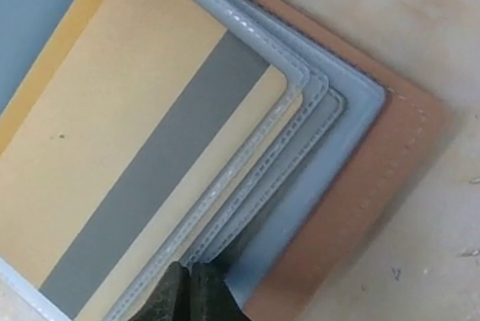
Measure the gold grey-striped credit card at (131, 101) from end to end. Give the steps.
Actual size ≈ 8.6 cm
Edges: (5, 260), (204, 11)
Size in pixels = √((204 − 5)² + (260 − 11)²) = 319 px
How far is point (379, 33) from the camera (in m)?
0.139
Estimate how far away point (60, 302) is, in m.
0.158
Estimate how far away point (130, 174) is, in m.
0.148
